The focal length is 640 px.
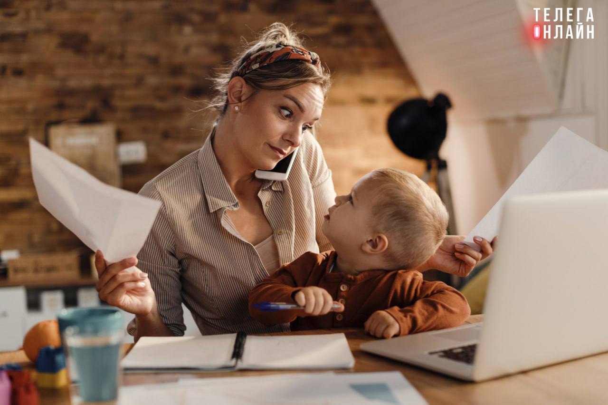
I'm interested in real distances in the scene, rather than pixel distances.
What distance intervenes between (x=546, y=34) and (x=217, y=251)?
7.31 feet

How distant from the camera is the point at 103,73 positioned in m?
3.86

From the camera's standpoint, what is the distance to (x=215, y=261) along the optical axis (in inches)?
57.3

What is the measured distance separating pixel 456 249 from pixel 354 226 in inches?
10.4

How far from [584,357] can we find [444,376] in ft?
0.84

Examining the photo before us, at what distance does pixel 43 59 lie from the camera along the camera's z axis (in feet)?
12.5

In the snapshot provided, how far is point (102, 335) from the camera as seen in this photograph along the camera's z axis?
28.5 inches

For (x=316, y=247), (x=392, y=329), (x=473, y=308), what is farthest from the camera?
(x=473, y=308)

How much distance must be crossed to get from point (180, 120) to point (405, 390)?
332 cm

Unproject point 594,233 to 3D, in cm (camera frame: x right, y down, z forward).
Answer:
(40, 4, 87)

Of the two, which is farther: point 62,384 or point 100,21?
point 100,21

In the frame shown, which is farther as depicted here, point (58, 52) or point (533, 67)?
point (58, 52)

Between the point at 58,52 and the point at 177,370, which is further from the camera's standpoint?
the point at 58,52

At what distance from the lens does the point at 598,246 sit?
888 millimetres

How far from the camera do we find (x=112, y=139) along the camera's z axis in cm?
384

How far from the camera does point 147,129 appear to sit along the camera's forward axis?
3916 millimetres

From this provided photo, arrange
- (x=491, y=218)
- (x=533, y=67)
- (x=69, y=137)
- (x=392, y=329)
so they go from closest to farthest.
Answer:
(x=392, y=329)
(x=491, y=218)
(x=533, y=67)
(x=69, y=137)

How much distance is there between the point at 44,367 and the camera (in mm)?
877

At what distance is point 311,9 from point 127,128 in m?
1.39

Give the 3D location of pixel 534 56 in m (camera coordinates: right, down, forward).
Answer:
(1.09, -0.69, 3.02)

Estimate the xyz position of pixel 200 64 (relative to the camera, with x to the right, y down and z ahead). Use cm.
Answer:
(-64, -85, 396)

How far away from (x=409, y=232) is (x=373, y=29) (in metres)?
3.18

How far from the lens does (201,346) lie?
1046 millimetres
